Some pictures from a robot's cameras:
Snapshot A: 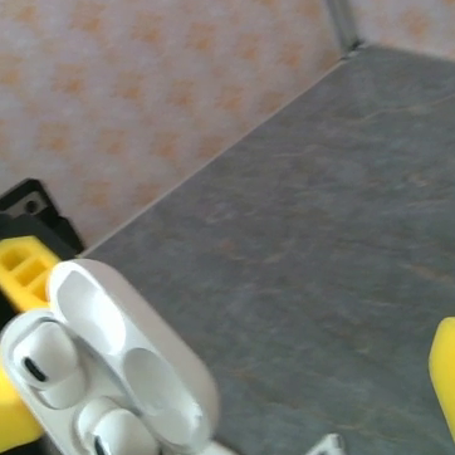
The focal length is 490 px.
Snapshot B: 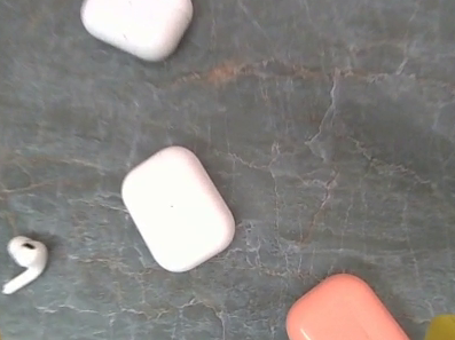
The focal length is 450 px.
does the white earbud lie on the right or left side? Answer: left
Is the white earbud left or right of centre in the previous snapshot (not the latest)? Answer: left
